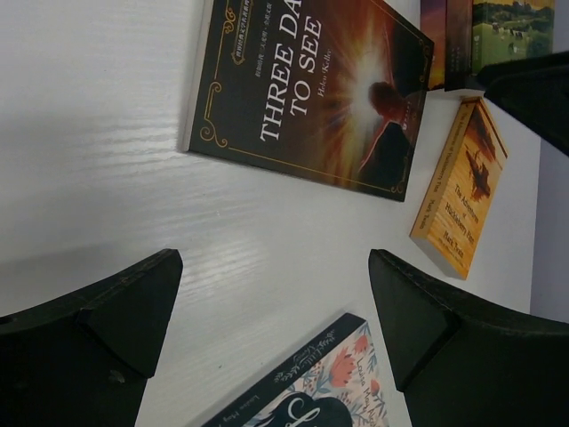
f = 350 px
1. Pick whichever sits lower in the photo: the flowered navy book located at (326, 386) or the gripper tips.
the flowered navy book located at (326, 386)
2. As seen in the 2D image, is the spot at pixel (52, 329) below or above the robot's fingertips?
below
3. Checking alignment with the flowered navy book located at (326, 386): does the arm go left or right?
right
